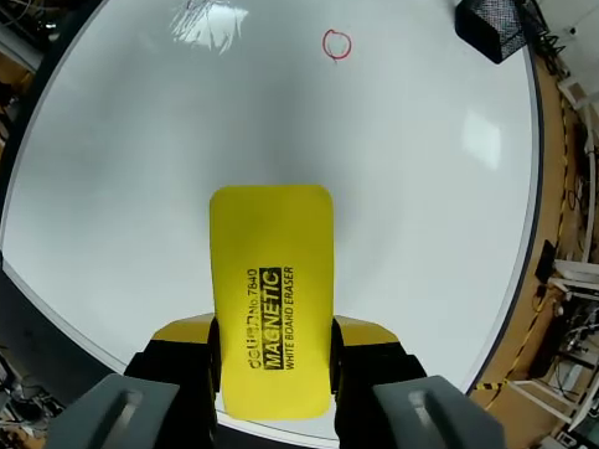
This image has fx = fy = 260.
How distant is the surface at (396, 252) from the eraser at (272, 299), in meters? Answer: 0.133 m
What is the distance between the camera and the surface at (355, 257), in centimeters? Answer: 19.4 cm
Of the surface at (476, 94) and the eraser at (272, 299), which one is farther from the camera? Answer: the surface at (476, 94)
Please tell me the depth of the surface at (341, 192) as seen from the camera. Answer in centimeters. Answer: 19.3 cm
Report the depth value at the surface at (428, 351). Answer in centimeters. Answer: 20.1 cm
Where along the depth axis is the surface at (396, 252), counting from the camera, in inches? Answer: 7.7 in
